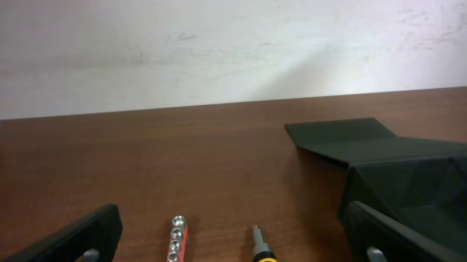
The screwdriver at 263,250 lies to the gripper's right.
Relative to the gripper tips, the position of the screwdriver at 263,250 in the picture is lower.
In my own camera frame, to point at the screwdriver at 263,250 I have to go down.
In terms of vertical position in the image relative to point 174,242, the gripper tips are further up.
